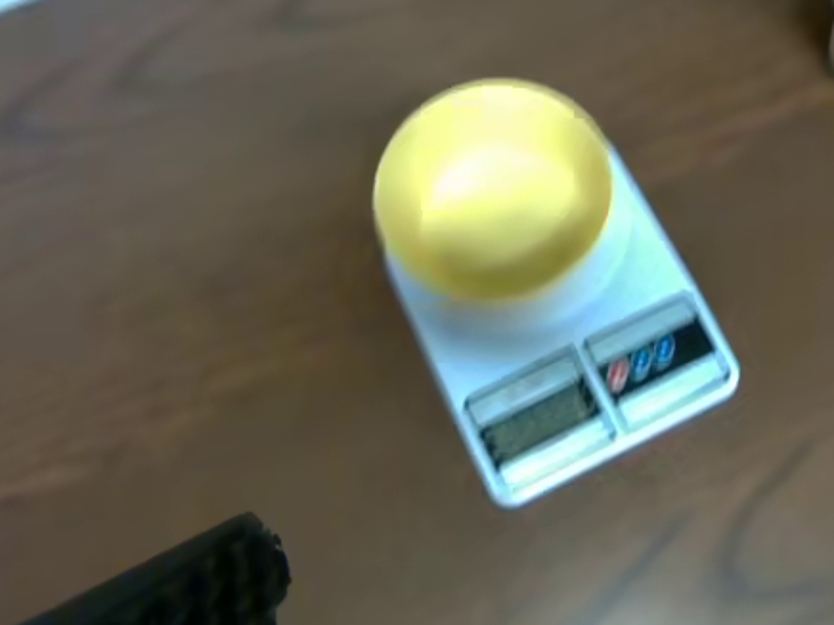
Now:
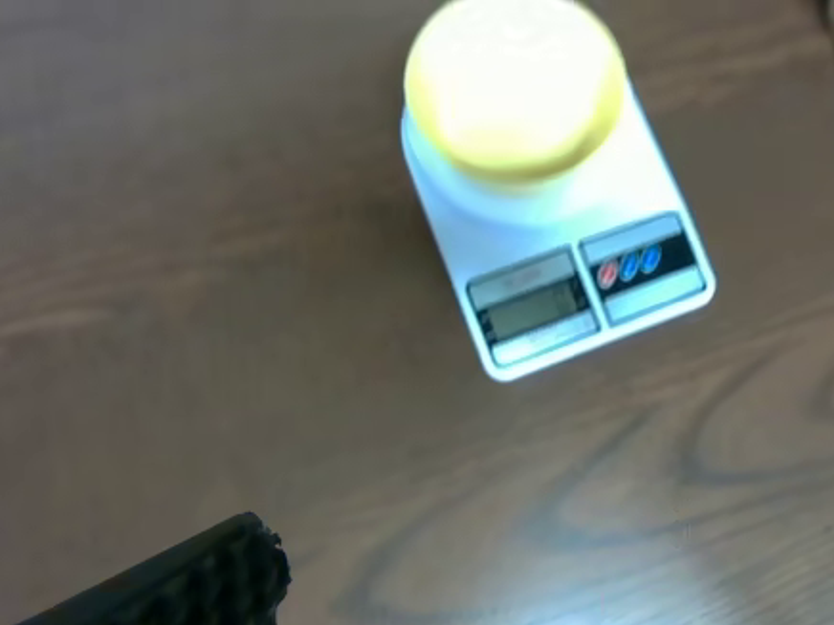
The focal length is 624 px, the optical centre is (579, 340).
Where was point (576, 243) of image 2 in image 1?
[581, 343]
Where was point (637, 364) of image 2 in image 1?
[662, 468]
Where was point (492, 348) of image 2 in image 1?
[499, 469]
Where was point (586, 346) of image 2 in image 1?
[601, 457]
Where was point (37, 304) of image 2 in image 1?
[20, 464]
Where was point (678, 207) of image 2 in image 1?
[689, 290]
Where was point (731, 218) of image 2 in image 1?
[750, 293]
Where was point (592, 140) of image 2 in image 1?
[586, 233]
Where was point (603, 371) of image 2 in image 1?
[625, 481]
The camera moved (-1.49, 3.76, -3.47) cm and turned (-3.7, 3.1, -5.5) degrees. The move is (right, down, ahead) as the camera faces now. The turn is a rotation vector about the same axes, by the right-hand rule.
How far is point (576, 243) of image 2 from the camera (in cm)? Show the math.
In image 1: (581, 343)
Lens distortion: small
Corrected for the turn = (581, 343) rotated by (3.7, -3.1, 5.5) degrees = (549, 301)
Disparity in y = 301 - 243 = 58 px
Pixels from centre = 301 - 340 = -39 px
Depth = (focal length * move down - pixels from centre * move ahead) / disparity = (624 * 3.76 - (-39) * (-3.47)) / 58 = (2346.24 - 135.33) / 58 = 2210.91 / 58 = 38.1 cm
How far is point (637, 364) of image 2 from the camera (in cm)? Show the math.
In image 1: (662, 468)
Lens distortion: small
Corrected for the turn = (662, 468) rotated by (3.7, -3.1, 5.5) degrees = (617, 432)
Disparity in y = 432 - 364 = 68 px
Pixels from centre = 432 - 340 = 92 px
Depth = (focal length * move down - pixels from centre * move ahead) / disparity = (624 * 3.76 - 92 * (-3.47)) / 68 = (2346.24 - (-319.24)) / 68 = 2665.48 / 68 = 39.2 cm
